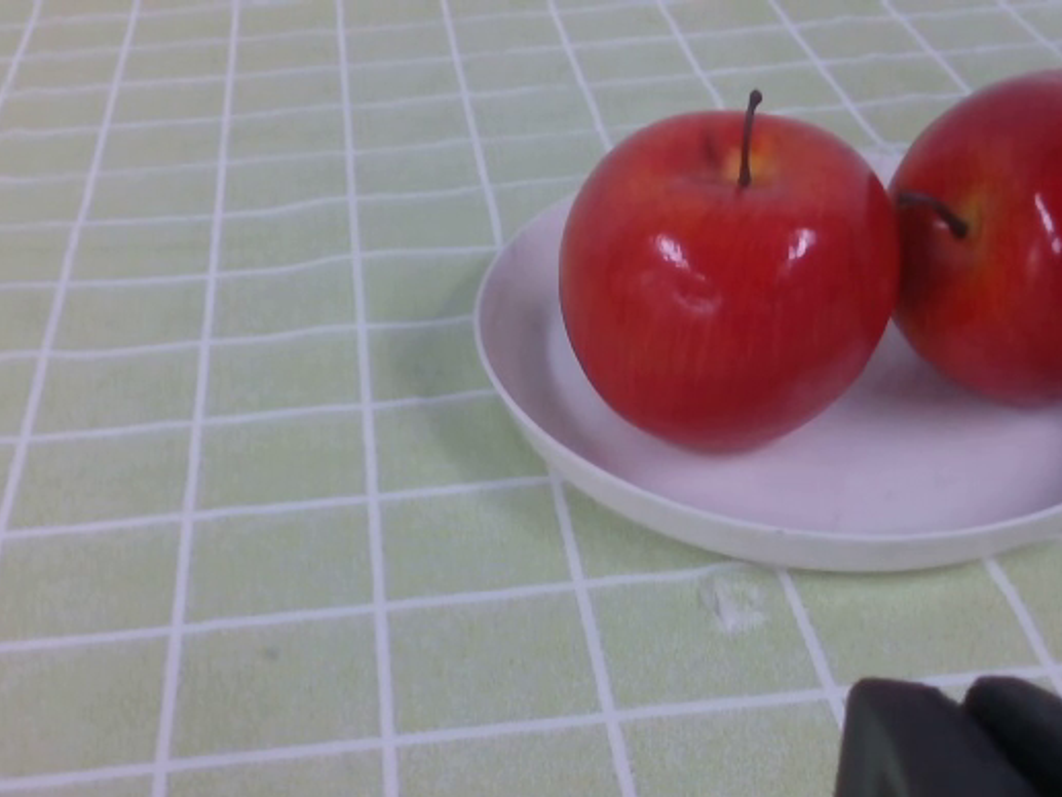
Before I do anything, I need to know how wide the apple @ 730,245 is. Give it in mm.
My estimate is 80 mm.
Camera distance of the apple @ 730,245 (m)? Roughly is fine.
About 0.28 m from the camera.
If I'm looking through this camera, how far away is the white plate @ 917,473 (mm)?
Roughly 311 mm from the viewpoint.
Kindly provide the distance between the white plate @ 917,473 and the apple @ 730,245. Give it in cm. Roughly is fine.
I get 8 cm.
